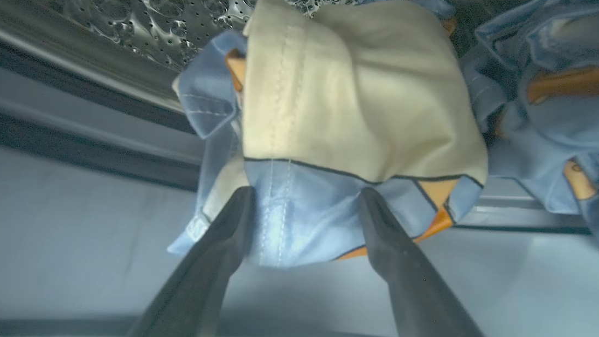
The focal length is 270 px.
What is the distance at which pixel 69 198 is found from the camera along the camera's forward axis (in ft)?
0.33

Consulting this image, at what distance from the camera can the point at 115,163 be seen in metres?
0.11

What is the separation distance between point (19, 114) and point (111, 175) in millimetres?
35

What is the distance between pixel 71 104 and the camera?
101mm

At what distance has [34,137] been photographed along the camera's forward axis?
0.09 metres

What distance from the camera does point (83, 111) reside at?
0.10 meters

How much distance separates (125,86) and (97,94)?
1.1cm

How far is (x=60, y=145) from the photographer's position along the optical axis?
3.89 inches

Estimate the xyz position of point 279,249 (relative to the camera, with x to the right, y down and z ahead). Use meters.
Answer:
(-0.007, 0.030, 0.097)

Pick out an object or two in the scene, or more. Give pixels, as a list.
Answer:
- dimpled steel drum (131,3)
- beige garment (360,84)
- light blue garment (568,126)

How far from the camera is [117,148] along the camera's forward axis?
112 millimetres

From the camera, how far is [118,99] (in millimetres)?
112

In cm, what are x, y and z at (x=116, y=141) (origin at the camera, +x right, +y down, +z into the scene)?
(-7.5, -1.1, 11.1)
